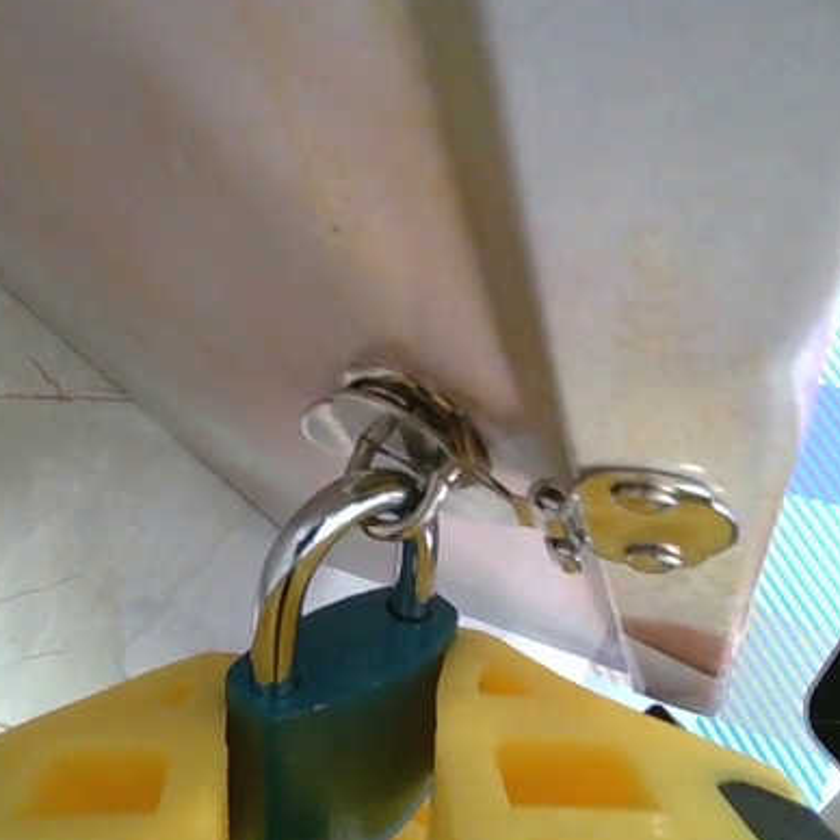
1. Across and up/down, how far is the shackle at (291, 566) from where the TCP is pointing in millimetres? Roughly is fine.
3 mm left / 24 mm up
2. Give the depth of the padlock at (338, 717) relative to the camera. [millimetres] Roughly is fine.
approximately 75 mm
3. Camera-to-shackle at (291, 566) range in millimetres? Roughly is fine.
approximately 75 mm
